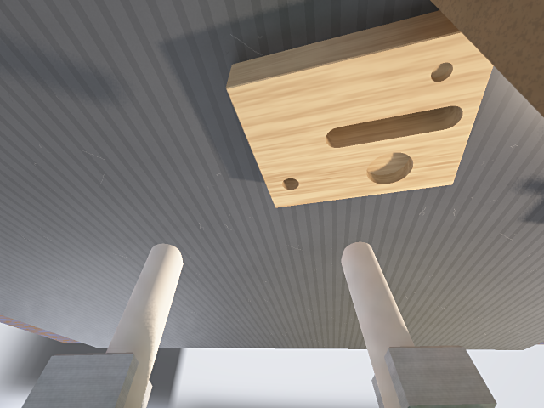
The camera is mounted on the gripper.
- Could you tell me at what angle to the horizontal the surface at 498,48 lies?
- 90°
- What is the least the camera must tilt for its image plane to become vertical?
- 38°
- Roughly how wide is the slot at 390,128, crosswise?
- 1.4 cm
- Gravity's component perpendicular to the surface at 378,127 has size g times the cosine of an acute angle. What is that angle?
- 90°
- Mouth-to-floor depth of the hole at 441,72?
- 0.3 cm
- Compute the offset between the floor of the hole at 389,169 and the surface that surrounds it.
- 0.8 cm
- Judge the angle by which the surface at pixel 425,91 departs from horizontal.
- 0°
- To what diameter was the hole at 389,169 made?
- 2.6 cm
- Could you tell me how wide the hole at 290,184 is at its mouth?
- 1.1 cm
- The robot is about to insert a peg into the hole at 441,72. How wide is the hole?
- 0.8 cm
